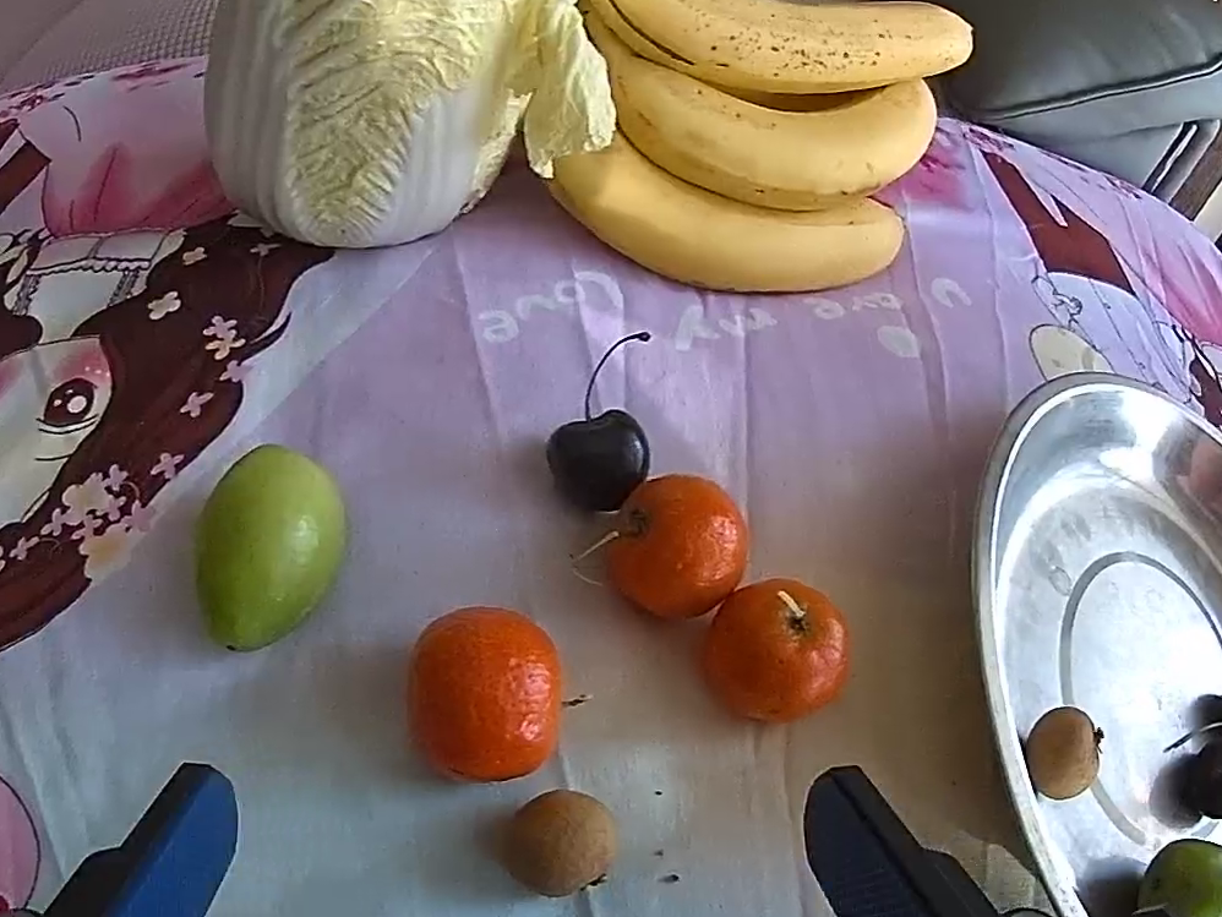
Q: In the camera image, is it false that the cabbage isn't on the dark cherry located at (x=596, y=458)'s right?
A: no
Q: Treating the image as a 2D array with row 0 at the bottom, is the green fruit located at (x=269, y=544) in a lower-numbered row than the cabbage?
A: yes
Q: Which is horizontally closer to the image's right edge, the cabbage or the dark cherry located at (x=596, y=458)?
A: the dark cherry
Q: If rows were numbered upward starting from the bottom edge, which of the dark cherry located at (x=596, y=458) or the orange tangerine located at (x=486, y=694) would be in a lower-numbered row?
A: the orange tangerine
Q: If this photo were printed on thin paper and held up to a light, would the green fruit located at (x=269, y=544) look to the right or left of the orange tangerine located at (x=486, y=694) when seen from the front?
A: left
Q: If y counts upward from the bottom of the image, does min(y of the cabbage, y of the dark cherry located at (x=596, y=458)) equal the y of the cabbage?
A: no
